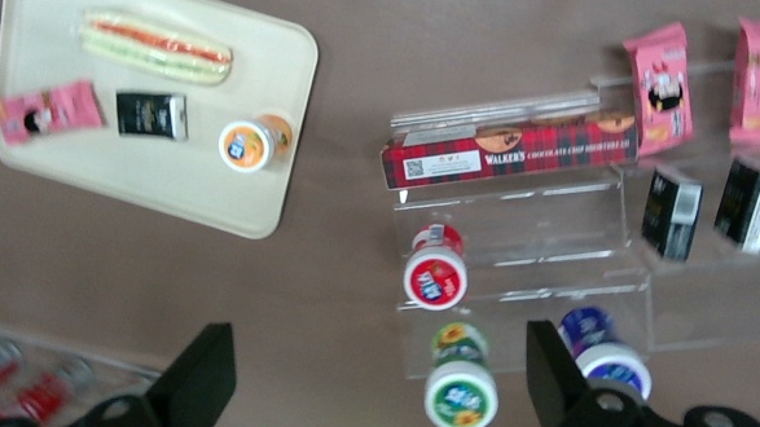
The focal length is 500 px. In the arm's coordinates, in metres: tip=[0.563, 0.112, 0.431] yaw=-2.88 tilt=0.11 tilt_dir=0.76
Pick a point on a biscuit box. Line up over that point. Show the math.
Biscuit box: at (455, 153)
Spot straight below the gripper: (439, 150)
Error right in the image ≈ 0.015 m
Error up in the image ≈ -0.003 m
Image right, in the arm's axes = (cos(yaw), sin(yaw)) = (cos(-2.88), sin(-2.88)) = (-0.966, -0.259)
Image up, in the arm's axes = (-sin(yaw), cos(yaw)) = (0.259, -0.966)
Move = error right × image right + error up × image up = 0.015 × (-0.966, -0.259) + (-0.003) × (0.259, -0.966) = (-0.015, -0.001) m
New position = tip + move = (0.563, 0.112) + (-0.015, -0.001) = (0.548, 0.111) m
Length of the move = √((-0.015)² + (-0.001)²) = 0.015 m
Lined up to begin with (within 0.02 m)? 0.015 < 0.02, so yes
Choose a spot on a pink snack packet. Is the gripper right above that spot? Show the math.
Pink snack packet: at (659, 53)
Spot straight below the gripper: (439, 150)
Error right in the image ≈ 0.214 m
Error up in the image ≈ 0.087 m
Image right, in the arm's axes = (cos(yaw), sin(yaw)) = (cos(-2.88), sin(-2.88)) = (-0.966, -0.259)
Image up, in the arm's axes = (-sin(yaw), cos(yaw)) = (0.259, -0.966)
Move = error right × image right + error up × image up = 0.214 × (-0.966, -0.259) + 0.087 × (0.259, -0.966) = (-0.184, -0.139) m
New position = tip + move = (0.563, 0.112) + (-0.184, -0.139) = (0.379, -0.027) m
Length of the move = √((-0.184)² + (-0.139)²) = 0.231 m
Lined up (within 0.02 m)? 0.231 ≥ 0.02, so no
